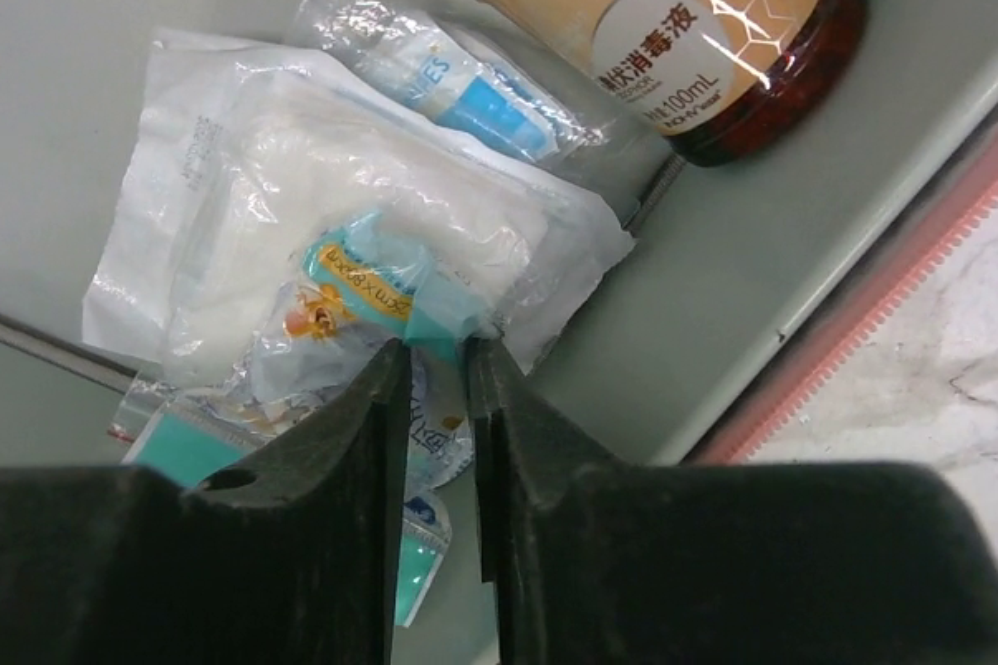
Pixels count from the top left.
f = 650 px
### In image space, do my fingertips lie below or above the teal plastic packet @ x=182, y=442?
above

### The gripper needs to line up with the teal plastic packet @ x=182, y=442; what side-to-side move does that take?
61 millimeters left

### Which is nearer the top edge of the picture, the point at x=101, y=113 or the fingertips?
the point at x=101, y=113

